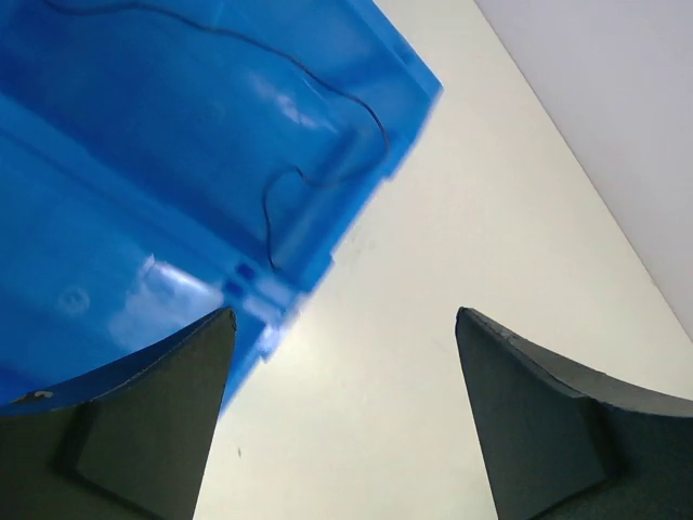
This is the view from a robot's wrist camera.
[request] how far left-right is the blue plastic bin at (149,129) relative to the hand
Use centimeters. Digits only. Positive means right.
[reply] -12.7
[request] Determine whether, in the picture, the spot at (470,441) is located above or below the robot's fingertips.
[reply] below
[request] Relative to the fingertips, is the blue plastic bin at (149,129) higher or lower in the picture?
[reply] higher
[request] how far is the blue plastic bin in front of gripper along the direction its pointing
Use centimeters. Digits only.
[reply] 15.9
